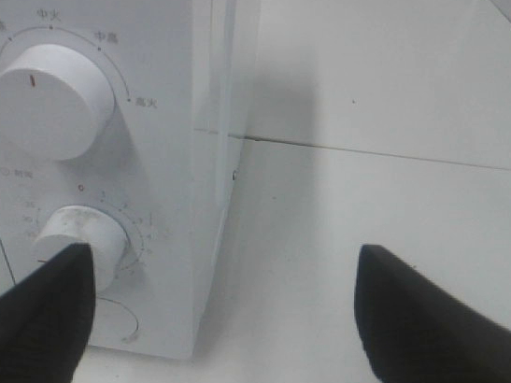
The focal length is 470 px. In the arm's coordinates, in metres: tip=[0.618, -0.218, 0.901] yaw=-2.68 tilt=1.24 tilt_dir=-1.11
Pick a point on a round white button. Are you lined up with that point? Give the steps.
Round white button: at (51, 100)
Spot straight below the gripper: below the image
Error right in the image ≈ -0.055 m
Error up in the image ≈ 0.055 m
Image right, in the arm's axes = (cos(yaw), sin(yaw)) = (cos(-2.68), sin(-2.68)) = (-0.895, -0.445)
Image up, in the arm's axes = (-sin(yaw), cos(yaw)) = (0.445, -0.895)
Move = error right × image right + error up × image up = -0.055 × (-0.895, -0.445) + 0.055 × (0.445, -0.895) = (0.074, -0.025) m
Target = tip + move = (0.618, -0.218) + (0.074, -0.025) = (0.692, -0.243) m
Distance to move = √(0.074² + (-0.025)²) = 0.078 m
Lined up (within 0.02 m)? 0.078 ≥ 0.02, so no
